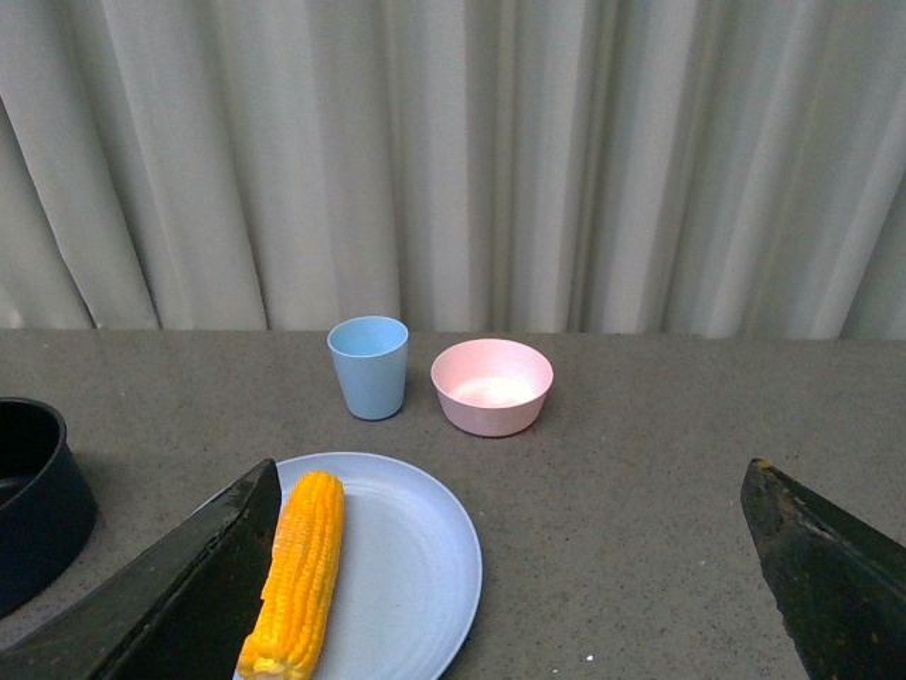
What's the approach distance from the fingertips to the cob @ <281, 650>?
10.7 cm

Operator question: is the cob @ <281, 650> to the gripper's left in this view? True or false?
true

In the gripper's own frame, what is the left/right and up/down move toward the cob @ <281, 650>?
left 10.4 cm, then down 23.0 cm

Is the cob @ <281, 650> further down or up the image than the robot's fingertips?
down

